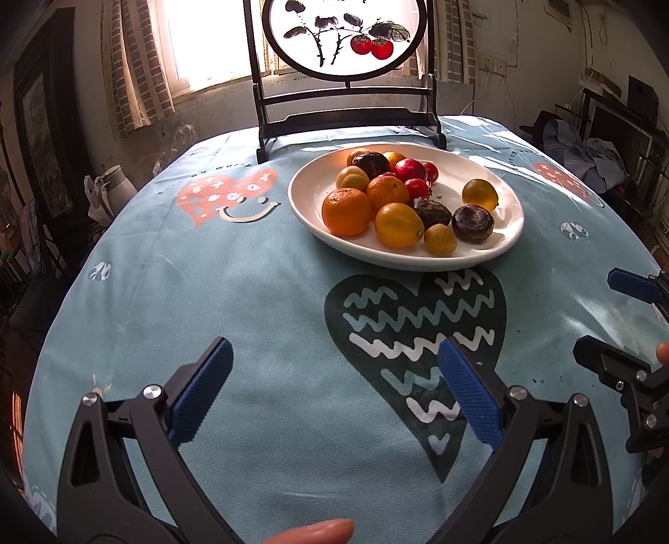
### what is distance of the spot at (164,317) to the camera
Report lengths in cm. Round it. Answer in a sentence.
Seen from the camera, the spot at (164,317) lies at a depth of 19 cm.

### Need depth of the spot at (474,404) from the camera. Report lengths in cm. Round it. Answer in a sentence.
From the viewpoint of this photo, the spot at (474,404) is 7 cm away.

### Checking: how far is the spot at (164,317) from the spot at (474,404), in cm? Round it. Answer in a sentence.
The direct distance between the spot at (164,317) and the spot at (474,404) works out to 23 cm.

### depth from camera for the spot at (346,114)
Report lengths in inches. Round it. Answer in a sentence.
Looking through the camera, the spot at (346,114) is about 18 in away.

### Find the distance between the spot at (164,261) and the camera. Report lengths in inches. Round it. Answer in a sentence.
The depth of the spot at (164,261) is 9 in.

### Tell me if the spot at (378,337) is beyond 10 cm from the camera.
yes

